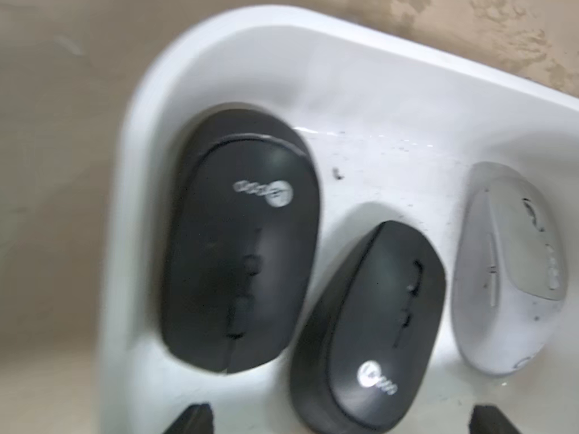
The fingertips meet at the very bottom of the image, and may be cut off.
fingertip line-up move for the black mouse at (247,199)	0.035 metres to the left; 0.030 metres up.
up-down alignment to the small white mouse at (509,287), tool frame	0.032 metres down.
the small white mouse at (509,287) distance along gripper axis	0.092 metres.
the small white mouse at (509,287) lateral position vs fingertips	0.082 metres to the right.
